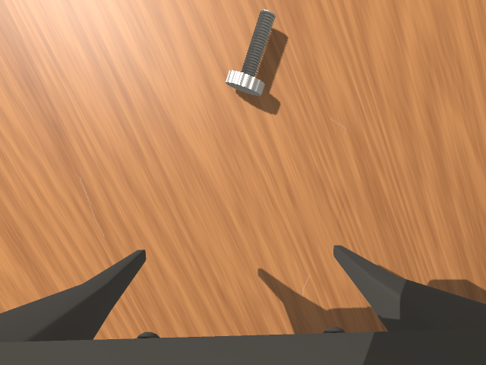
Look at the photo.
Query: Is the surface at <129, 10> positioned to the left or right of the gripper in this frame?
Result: Left
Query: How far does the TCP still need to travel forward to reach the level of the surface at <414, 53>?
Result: ~6.7 centimetres
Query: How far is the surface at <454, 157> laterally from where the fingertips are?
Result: Right 14.9 centimetres
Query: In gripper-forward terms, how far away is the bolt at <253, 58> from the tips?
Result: ~5.6 centimetres
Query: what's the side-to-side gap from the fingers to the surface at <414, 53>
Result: Right 11.4 centimetres
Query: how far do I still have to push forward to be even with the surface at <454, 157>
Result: ~6.7 centimetres
